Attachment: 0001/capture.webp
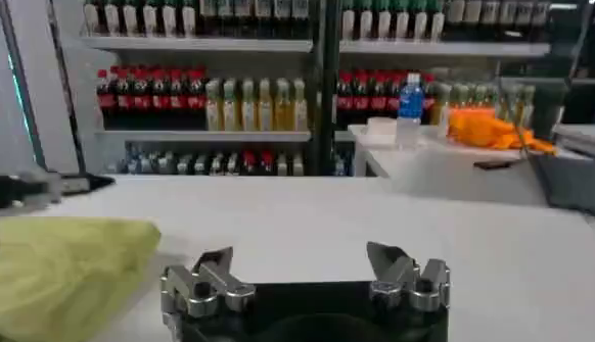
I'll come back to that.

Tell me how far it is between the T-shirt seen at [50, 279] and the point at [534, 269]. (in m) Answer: 0.58 metres.
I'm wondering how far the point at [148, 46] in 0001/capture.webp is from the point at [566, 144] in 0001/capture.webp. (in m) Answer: 1.65 metres.
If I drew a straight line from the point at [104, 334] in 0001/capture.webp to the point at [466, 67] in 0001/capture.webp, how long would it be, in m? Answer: 1.84 metres.
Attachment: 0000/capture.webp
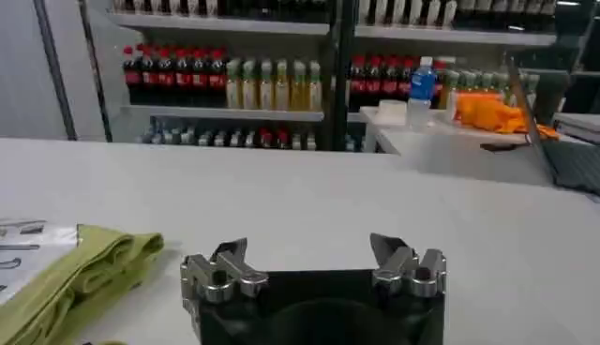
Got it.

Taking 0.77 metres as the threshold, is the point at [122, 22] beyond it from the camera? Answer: Yes.
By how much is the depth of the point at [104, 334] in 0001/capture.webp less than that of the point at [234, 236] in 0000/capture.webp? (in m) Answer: 0.08 metres.
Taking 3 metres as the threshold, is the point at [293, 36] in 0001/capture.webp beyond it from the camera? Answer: No.
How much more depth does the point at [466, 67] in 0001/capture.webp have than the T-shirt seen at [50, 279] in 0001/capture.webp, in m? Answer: 1.31 metres.
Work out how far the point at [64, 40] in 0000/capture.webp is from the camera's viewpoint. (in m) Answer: 1.77 metres.
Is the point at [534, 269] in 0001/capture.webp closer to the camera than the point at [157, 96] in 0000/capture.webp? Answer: Yes.
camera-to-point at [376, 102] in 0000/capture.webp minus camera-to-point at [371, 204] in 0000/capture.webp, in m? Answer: 0.91 metres.
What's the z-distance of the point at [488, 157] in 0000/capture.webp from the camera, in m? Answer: 0.72 metres.
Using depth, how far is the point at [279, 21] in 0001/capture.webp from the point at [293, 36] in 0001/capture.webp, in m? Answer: 0.08 metres.
